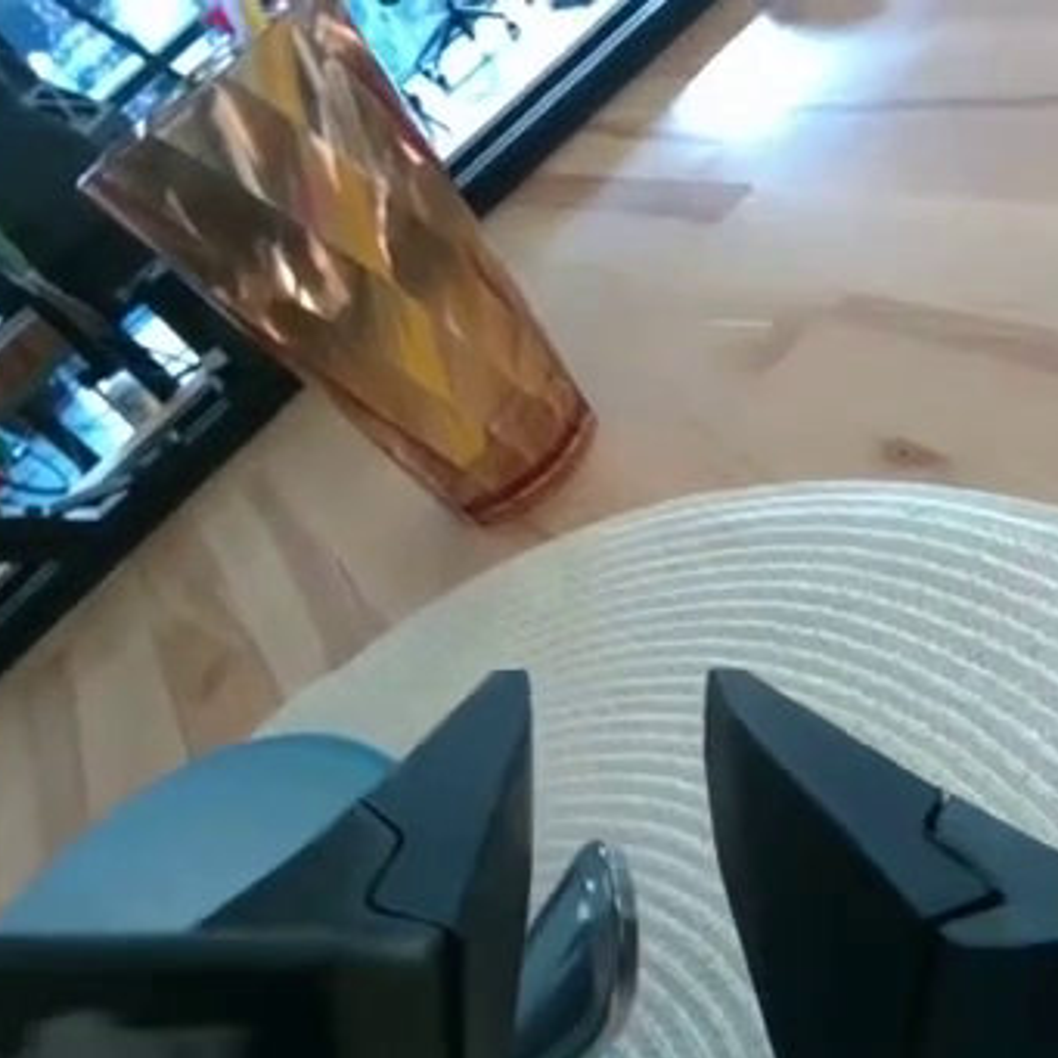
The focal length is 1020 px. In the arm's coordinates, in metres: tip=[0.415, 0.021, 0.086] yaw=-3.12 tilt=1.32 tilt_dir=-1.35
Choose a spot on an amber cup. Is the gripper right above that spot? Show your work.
Amber cup: pixel (283, 187)
Where the gripper would land: (974, 1050)
Error right in the image: about -0.068 m
Error up in the image: about 0.190 m
Image right, in the arm's axes = (cos(yaw), sin(yaw)) = (cos(-3.12), sin(-3.12)) = (-1.000, -0.022)
Image up, in the arm's axes = (-sin(yaw), cos(yaw)) = (0.022, -1.000)
Move = error right * image right + error up * image up = -0.068 * (-1.000, -0.022) + 0.190 * (0.022, -1.000) = (0.072, -0.189) m
New position = tip + move = (0.415, 0.021) + (0.072, -0.189) = (0.487, -0.168) m
Distance to move = sqrt(0.072^2 + (-0.189)^2) = 0.202 m
Lined up (within 0.02 m)? 0.202 >= 0.02, so no
